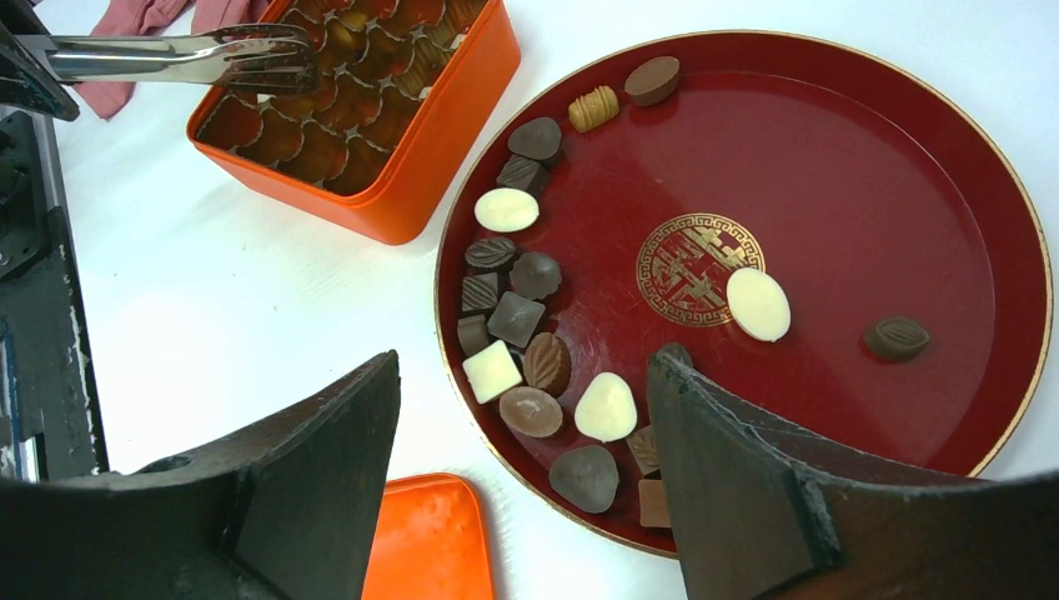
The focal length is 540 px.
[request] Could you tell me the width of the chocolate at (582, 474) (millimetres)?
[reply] roughly 32 millimetres
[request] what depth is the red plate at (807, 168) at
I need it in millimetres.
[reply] roughly 311 millimetres
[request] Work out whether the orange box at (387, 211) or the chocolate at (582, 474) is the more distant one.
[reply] the orange box
